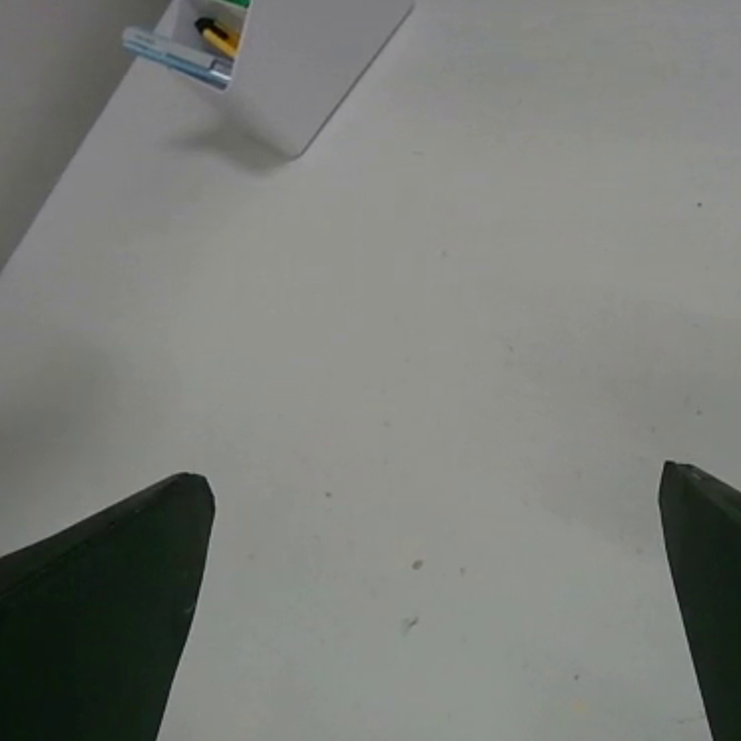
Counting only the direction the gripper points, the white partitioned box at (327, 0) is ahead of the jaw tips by 42 cm.
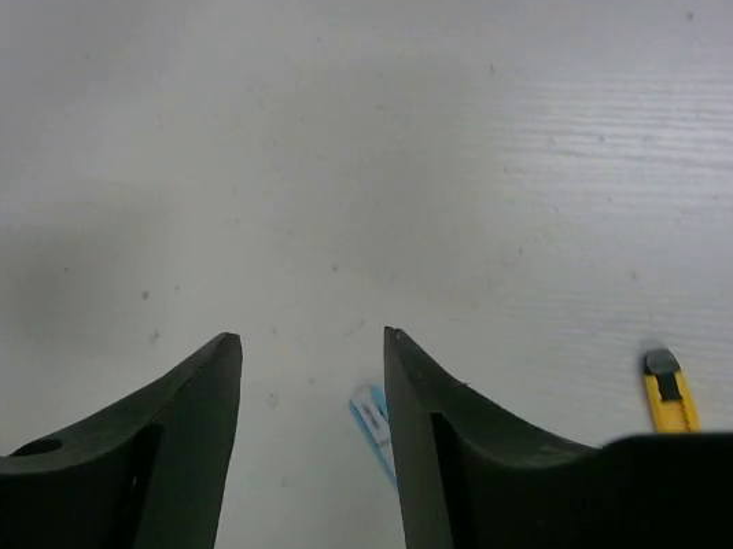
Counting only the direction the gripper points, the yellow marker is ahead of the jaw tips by 2 cm.
